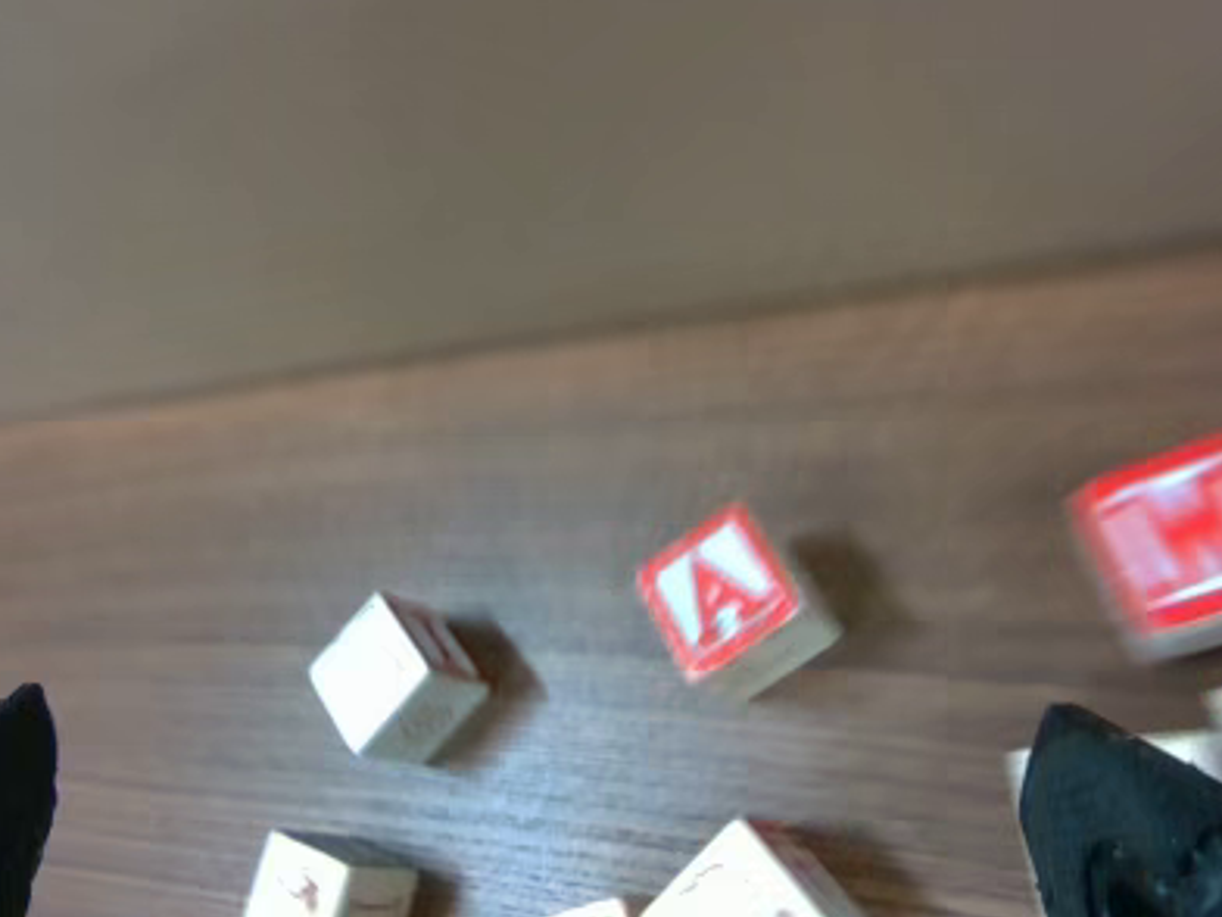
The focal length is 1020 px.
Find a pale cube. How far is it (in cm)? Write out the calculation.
Position in the image: (397, 672)
Edge pixels: (343, 632), (451, 740)
Size in pixels = sqrt((451 - 343)^2 + (740 - 632)^2) = 153 px
Real size: about 4.2 cm
Depth = focal length * real size / size in pixels = 1020 * 4.2 / 153 = 28.0 cm
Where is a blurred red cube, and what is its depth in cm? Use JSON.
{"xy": [1204, 541], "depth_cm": 17.9}
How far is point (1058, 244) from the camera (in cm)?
24.0
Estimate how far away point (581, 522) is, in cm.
28.7
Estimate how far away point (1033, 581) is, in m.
0.22
